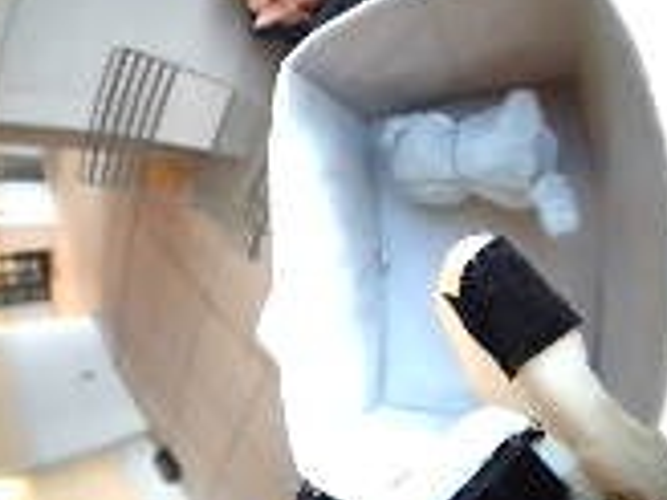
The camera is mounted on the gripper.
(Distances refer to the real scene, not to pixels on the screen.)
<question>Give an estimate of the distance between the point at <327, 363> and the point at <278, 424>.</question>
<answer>Somewhere around 159.5cm.</answer>
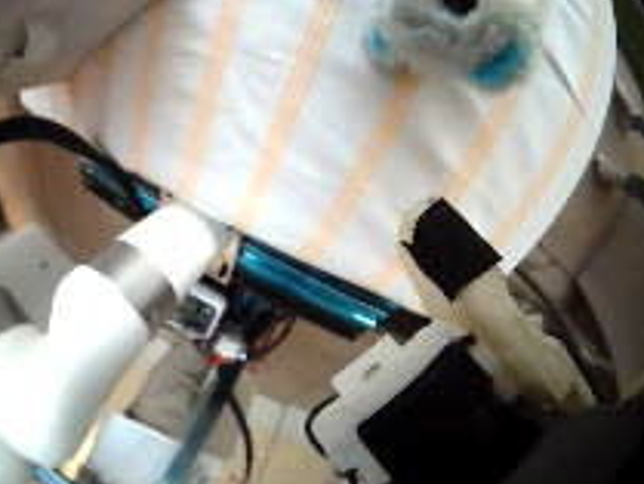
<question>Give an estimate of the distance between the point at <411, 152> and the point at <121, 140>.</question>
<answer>Somewhere around 26.9cm.</answer>
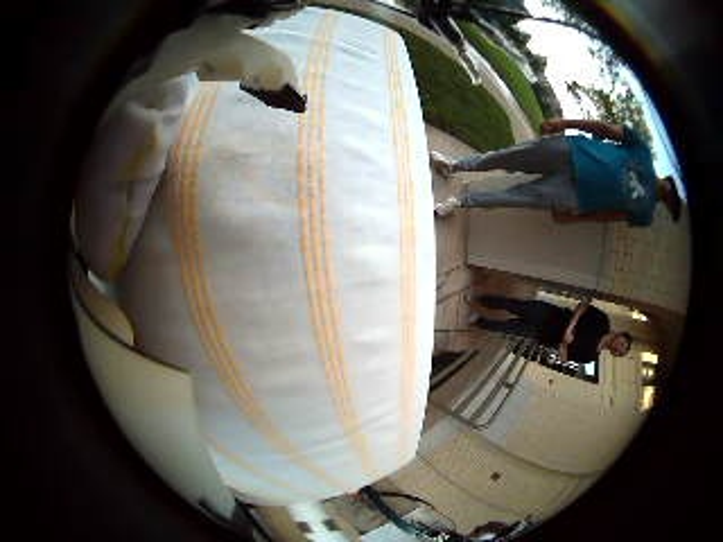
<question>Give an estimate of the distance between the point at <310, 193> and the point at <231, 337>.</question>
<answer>Somewhere around 8.7cm.</answer>
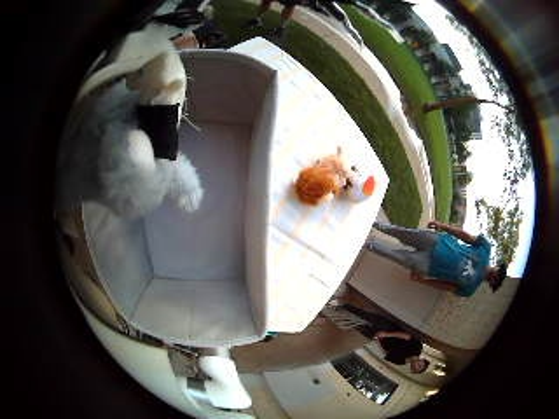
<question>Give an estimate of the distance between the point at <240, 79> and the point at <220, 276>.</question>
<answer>Somewhere around 34.0cm.</answer>
